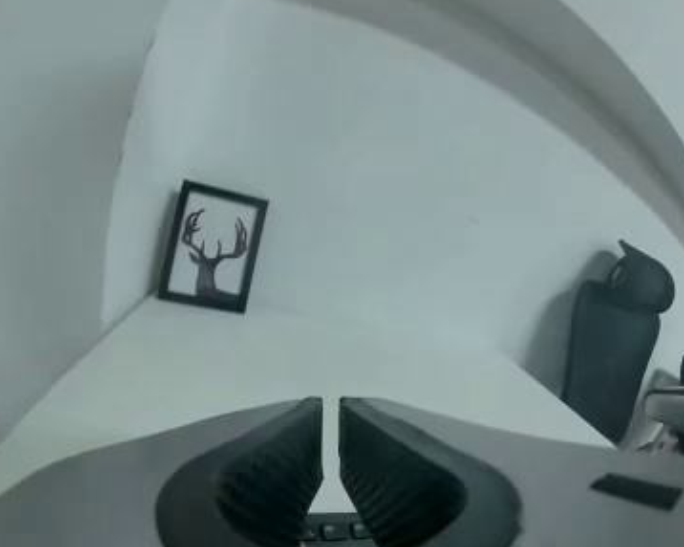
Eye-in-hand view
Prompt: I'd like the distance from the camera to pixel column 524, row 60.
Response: 19.7 inches

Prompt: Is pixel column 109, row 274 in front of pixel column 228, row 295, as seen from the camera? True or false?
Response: true

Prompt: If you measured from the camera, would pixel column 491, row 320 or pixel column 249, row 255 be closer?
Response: pixel column 249, row 255

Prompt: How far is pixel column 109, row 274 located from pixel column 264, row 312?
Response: 10.7 inches

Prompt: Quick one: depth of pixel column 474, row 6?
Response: 17.1 inches

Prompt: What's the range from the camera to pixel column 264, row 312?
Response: 20.4 inches

